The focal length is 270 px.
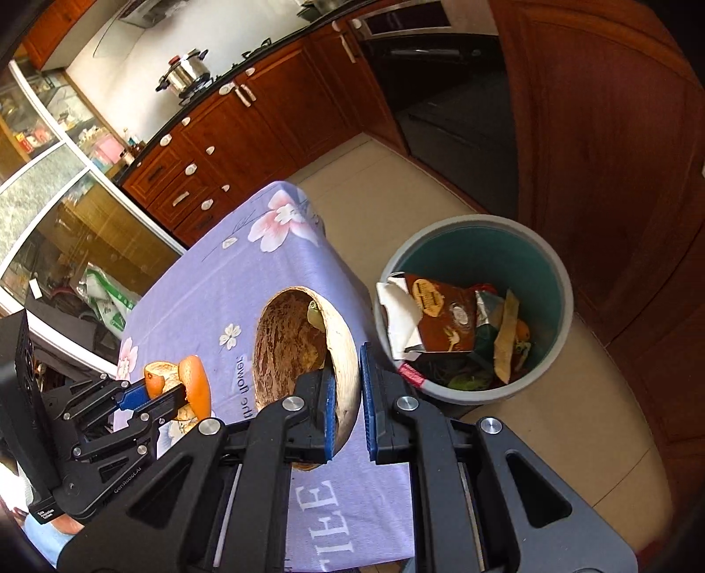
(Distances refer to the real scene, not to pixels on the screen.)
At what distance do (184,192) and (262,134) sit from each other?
0.524 m

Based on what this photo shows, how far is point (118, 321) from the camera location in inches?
39.26

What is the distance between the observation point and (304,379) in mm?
93

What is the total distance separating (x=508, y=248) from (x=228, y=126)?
4.372 ft

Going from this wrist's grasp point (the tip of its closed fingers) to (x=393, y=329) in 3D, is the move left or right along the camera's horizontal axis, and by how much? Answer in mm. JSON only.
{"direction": "right", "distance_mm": 47}

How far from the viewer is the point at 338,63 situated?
35.06 inches

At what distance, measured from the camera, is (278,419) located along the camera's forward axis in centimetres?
6.8

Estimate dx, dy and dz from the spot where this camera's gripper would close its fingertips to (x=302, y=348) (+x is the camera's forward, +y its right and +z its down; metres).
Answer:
(0.043, -0.031, 0.006)

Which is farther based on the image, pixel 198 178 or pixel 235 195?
pixel 235 195

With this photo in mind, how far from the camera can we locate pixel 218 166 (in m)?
1.211

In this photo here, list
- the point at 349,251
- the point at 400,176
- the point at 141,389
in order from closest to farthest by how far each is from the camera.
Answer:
the point at 141,389 → the point at 349,251 → the point at 400,176

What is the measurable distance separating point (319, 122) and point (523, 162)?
3.770 ft

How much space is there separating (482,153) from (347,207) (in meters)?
0.704

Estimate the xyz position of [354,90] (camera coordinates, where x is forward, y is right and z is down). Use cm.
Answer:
(98.6, 3.0, -86.1)

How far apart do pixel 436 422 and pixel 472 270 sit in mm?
389

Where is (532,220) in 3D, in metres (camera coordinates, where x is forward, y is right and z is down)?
(0.507, 0.422, -0.145)

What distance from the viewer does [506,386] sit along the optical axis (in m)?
0.217

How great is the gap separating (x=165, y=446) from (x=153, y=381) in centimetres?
25.0

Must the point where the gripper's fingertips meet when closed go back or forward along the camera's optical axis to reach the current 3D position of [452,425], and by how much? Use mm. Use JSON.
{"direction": "back", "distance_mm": 58}

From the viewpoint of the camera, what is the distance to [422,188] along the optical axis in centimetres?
102.2

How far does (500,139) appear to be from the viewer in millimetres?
443

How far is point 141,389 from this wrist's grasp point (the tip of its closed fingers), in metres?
0.162

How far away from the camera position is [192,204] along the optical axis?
1286mm

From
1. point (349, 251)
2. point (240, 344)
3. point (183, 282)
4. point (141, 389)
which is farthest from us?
point (349, 251)

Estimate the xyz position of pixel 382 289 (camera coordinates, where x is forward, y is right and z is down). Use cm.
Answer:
(31.4, 3.9, 0.7)

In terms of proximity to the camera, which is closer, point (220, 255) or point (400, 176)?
point (220, 255)

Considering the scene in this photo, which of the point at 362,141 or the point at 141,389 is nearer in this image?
the point at 141,389
